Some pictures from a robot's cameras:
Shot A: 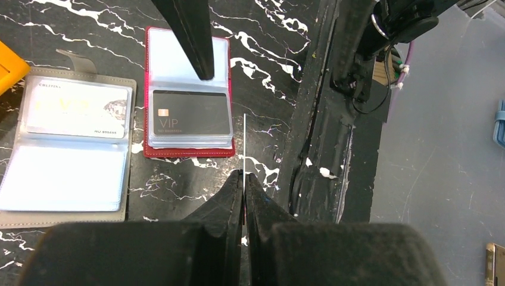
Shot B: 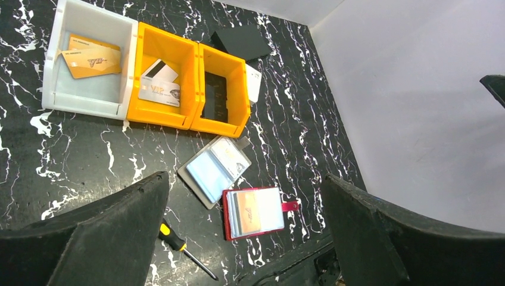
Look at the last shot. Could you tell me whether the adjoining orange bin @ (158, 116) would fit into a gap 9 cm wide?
nope
